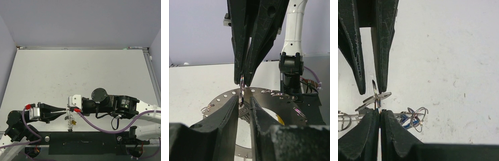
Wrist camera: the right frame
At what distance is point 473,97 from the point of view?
56.8 centimetres

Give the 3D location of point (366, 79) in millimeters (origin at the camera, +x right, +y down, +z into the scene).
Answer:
(-123, -2, 450)

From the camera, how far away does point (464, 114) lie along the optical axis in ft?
1.765

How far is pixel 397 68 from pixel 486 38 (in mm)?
328

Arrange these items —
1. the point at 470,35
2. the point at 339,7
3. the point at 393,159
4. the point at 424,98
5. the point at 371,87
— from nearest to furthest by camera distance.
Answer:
the point at 393,159
the point at 339,7
the point at 371,87
the point at 424,98
the point at 470,35

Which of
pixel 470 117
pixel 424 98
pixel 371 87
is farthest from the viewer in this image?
pixel 470 117

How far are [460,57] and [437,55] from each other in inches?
2.93

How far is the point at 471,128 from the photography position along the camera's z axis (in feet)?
1.749

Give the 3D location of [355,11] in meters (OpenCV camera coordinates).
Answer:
(-0.046, -0.050, 0.137)

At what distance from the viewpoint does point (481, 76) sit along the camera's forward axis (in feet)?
1.987

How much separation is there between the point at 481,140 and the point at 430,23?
353 mm

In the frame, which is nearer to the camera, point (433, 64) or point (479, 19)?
point (433, 64)

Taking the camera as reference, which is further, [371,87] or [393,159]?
[371,87]

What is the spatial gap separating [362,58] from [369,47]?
34.8cm

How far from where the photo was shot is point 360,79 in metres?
0.146

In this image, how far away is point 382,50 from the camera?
14.5cm

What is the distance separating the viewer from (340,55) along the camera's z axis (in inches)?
17.31

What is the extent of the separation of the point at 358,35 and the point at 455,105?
1.405ft

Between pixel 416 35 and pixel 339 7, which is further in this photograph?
pixel 416 35

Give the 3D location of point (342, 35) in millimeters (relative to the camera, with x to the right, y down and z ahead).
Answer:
(-58, -35, 143)

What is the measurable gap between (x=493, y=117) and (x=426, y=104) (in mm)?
205

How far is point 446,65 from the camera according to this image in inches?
22.16

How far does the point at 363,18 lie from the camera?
0.181 m
